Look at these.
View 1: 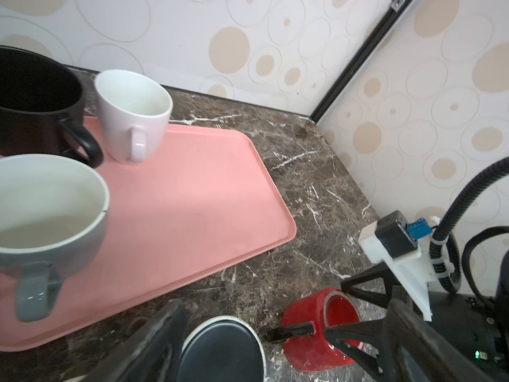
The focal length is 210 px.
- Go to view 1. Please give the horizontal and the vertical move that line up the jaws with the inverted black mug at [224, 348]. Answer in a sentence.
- To face the inverted black mug at [224, 348] head-on, the hand should translate 5.2cm left and 10.5cm down.
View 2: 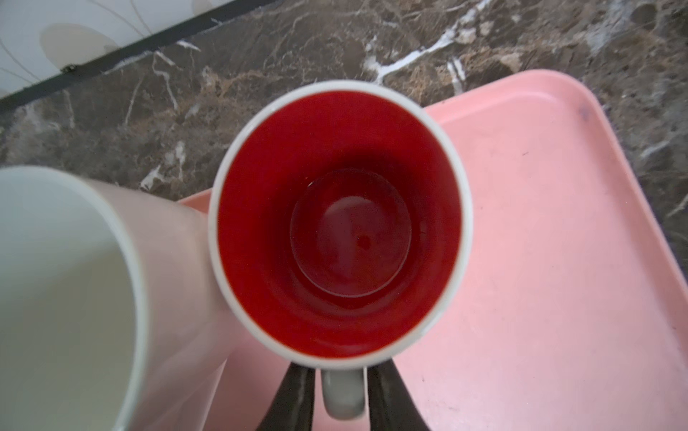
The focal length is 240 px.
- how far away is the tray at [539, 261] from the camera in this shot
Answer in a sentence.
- The z-distance from the camera to the tray at [539, 261] is 14.1cm.
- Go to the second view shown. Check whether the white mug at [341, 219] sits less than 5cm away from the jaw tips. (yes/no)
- no
